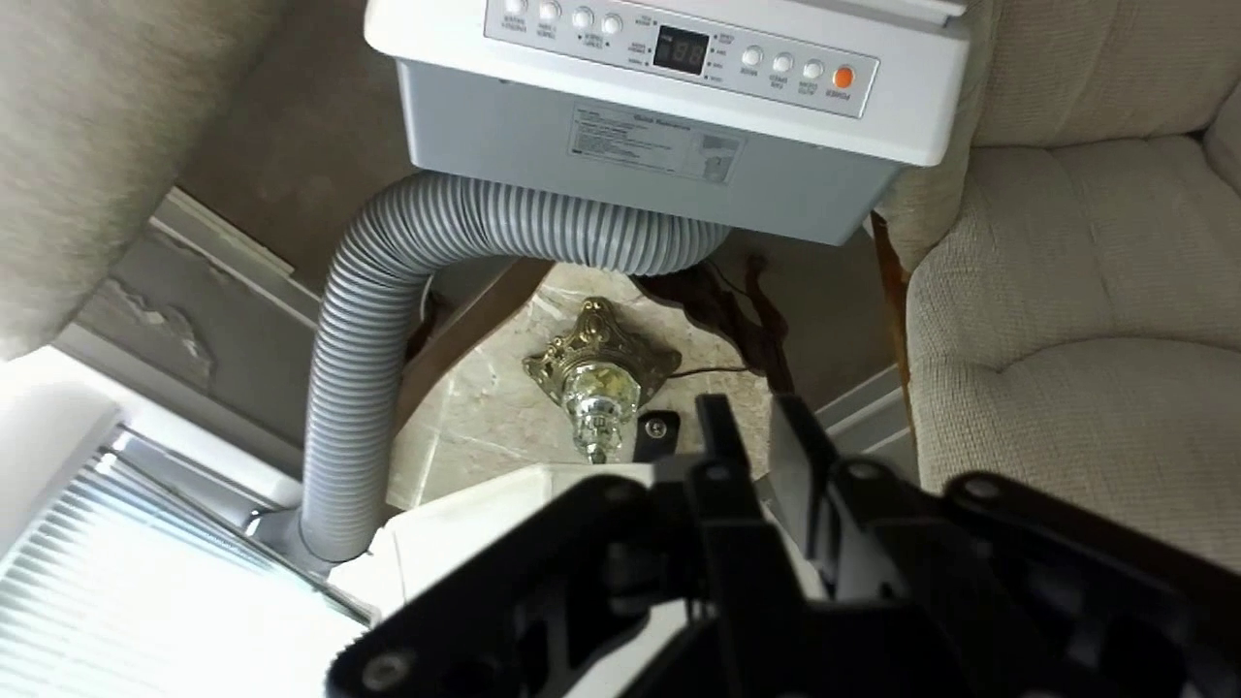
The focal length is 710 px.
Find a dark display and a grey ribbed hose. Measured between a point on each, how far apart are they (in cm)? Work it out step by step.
Dark display: pixel (683, 45), depth ≈ 56.5 cm
Grey ribbed hose: pixel (441, 219), depth ≈ 91.1 cm
Gap across the image ≈ 29.0 cm
Depth gap = 91.1 - 56.5 = 34.6 cm
Distance = sqrt(gap across the image^2 + depth gap^2) = sqrt(29.0^2 + 34.6^2) = 45.1 cm
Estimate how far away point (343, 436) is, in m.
1.084
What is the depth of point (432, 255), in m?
0.946
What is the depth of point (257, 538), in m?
1.309
